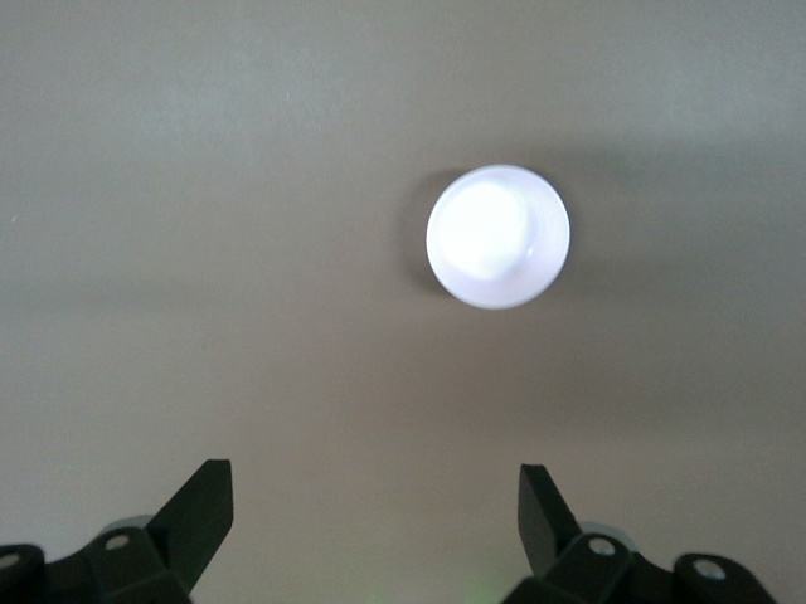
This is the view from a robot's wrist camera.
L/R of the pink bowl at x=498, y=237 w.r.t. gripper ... right
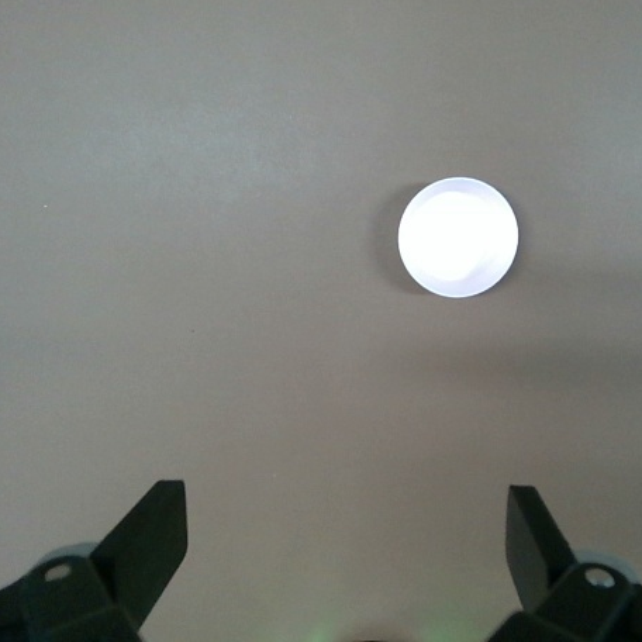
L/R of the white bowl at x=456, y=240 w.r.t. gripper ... right
